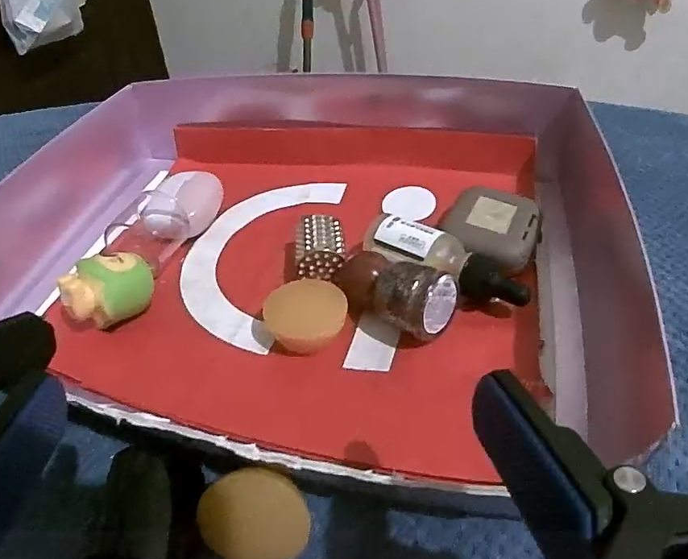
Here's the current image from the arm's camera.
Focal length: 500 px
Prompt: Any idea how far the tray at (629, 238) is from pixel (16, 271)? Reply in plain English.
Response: Somewhere around 314 millimeters.

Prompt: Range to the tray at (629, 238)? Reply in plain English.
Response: Somewhere near 162 millimeters.

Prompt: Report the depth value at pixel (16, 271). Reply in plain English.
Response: Estimated at 249 millimeters.

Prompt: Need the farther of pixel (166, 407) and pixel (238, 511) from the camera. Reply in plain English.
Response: Pixel (166, 407) sits farther back.

